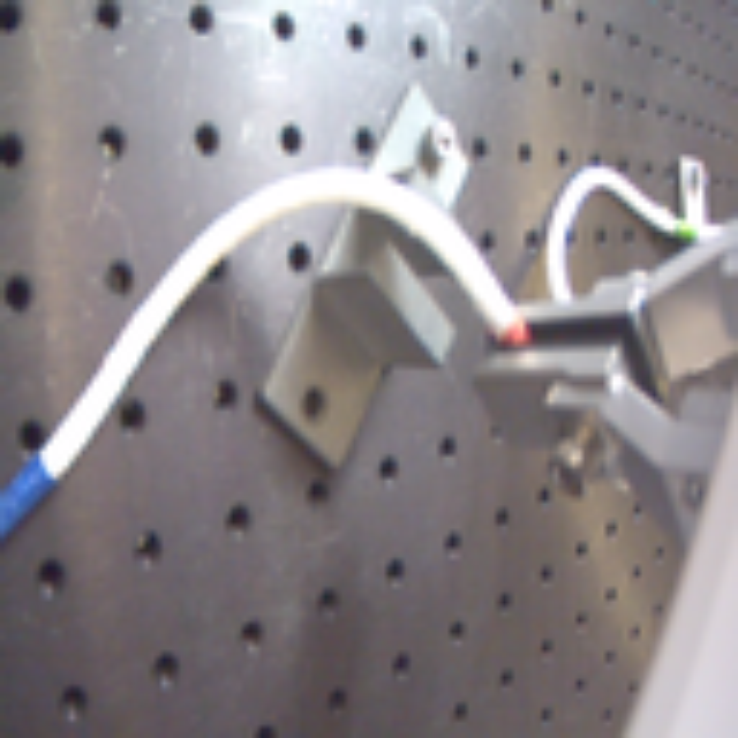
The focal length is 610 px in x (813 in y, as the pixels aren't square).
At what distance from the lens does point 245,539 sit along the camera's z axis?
151 millimetres

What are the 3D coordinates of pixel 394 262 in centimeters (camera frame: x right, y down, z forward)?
(0.5, -2.0, 14.1)

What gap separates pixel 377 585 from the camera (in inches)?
6.96

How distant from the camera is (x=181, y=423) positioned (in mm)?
140

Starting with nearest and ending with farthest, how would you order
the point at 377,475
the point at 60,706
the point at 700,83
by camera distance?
the point at 60,706
the point at 377,475
the point at 700,83

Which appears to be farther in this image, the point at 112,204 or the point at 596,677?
the point at 596,677

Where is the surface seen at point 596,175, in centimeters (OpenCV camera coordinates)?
(9.1, -6.1, 23.2)

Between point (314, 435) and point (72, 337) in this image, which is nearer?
point (72, 337)

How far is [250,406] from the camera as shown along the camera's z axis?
0.496 ft

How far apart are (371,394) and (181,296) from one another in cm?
5.9

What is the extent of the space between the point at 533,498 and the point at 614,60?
15.4 centimetres

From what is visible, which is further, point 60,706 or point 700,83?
point 700,83

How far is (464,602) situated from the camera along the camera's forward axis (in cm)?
19.9

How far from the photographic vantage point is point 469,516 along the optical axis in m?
0.199

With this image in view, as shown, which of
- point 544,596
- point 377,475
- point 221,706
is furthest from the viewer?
point 544,596

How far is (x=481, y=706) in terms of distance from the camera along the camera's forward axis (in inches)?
8.14

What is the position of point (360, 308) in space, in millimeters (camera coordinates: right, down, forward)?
(-4, -12, 151)

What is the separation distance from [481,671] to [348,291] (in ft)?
0.394

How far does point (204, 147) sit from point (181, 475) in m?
0.068

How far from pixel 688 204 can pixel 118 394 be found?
28.2 centimetres

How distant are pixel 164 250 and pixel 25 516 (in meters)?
0.056

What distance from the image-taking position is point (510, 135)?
20.6 cm

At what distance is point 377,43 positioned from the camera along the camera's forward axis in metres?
0.171
